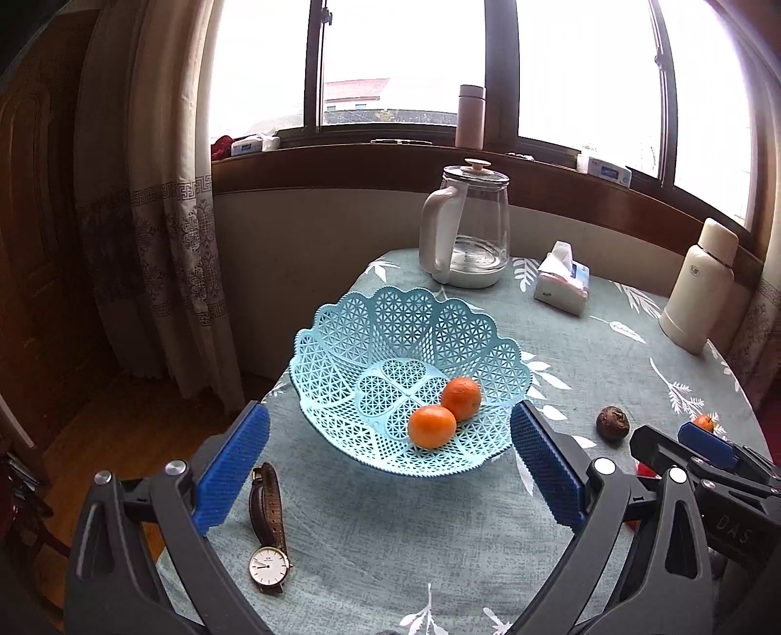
When swapping the dark brown fruit at pixel (611, 422) and the wristwatch, which object travels toward the right of the frame: the wristwatch or the dark brown fruit at pixel (611, 422)? Format: JSON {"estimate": "the wristwatch"}
If you cut the photo vertically between the wristwatch and the oval orange-yellow fruit at pixel (432, 424), would the oval orange-yellow fruit at pixel (432, 424) be on the right-hand piece? Format: JSON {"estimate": "yes"}
If the column index for the oval orange-yellow fruit at pixel (432, 424) were accidentally copied from the dark brown fruit at pixel (611, 422), would it be too large or too small, with columns numbered left to right? Format: JSON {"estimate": "too large"}
